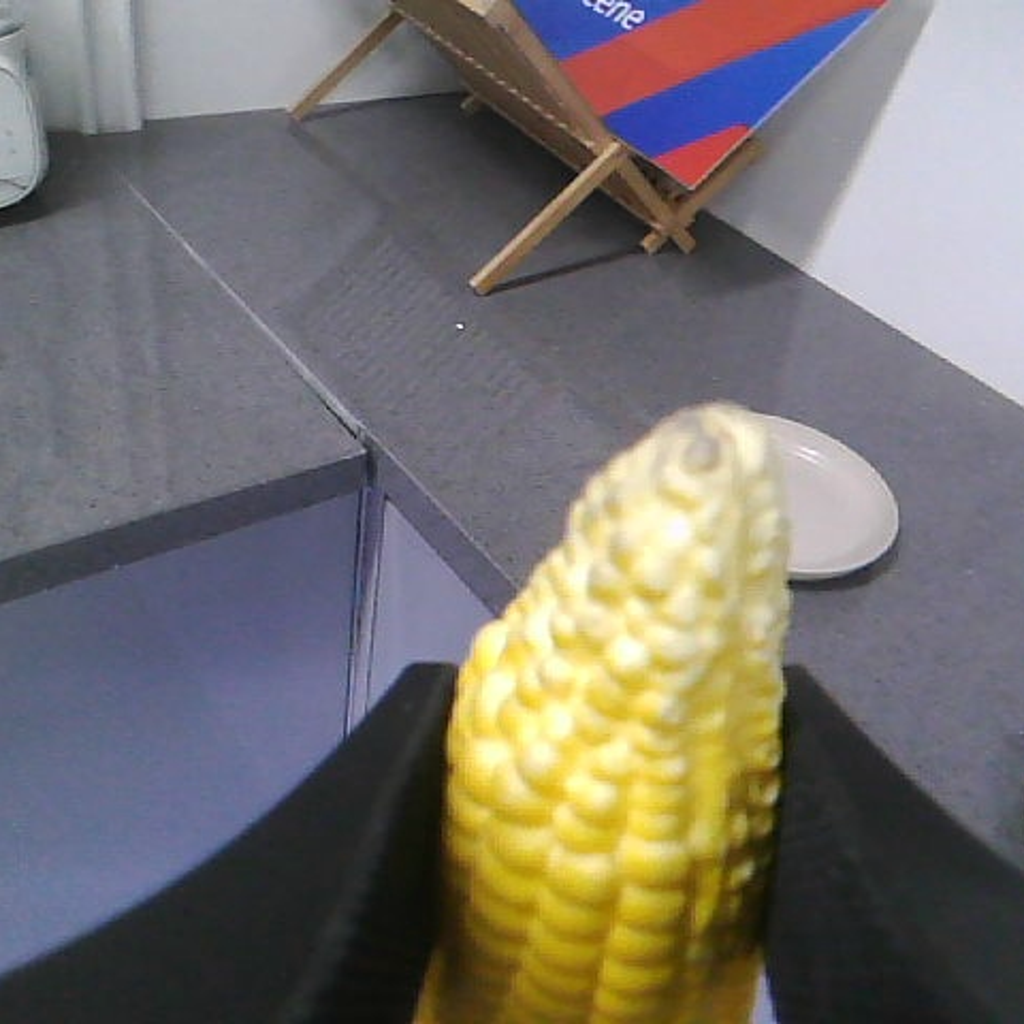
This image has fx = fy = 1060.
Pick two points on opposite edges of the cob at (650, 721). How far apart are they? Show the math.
True size ≈ 3.2 cm
Edge pixels: (455, 701), (777, 735)
Apparent size = sqrt((777 - 455)^2 + (735 - 701)^2) = 324 px
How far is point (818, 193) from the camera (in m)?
1.19
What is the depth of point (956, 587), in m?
0.82
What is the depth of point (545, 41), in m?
1.11
